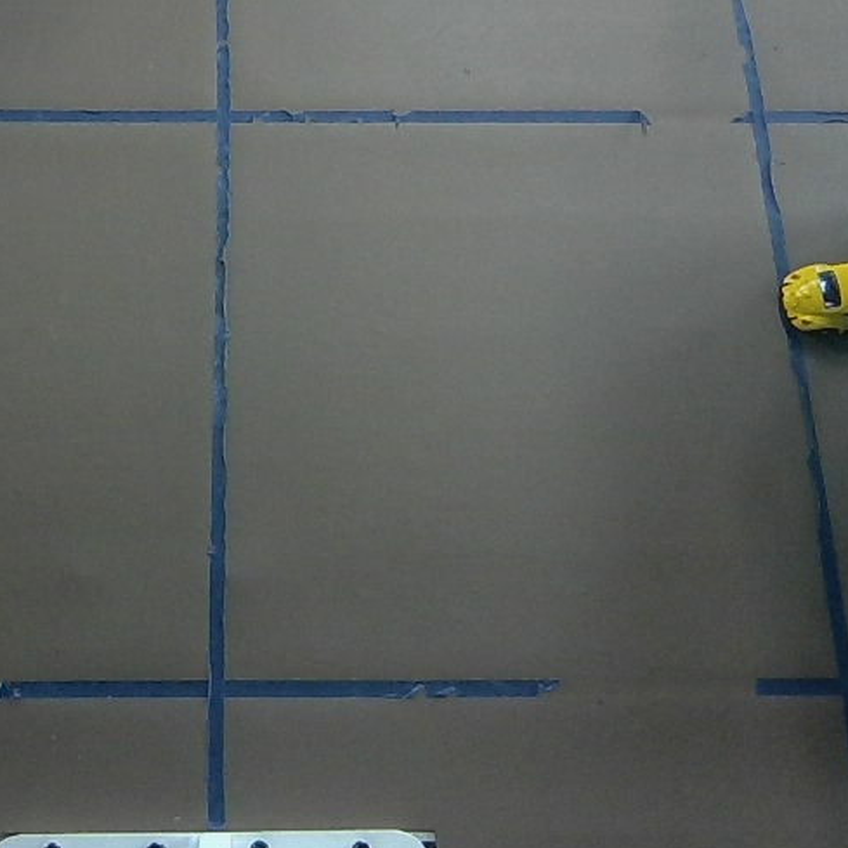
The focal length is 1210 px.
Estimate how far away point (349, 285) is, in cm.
85.5
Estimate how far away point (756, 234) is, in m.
0.865
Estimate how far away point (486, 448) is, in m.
0.815
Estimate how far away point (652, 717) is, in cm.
75.5
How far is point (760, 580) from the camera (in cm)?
78.6
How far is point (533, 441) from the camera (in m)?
0.818
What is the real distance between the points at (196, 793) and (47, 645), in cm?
12.8
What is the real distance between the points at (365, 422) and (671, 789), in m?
0.290
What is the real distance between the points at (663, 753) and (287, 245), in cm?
40.5
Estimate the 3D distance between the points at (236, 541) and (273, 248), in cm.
20.6
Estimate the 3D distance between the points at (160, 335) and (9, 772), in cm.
29.2
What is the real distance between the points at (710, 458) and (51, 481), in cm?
44.1
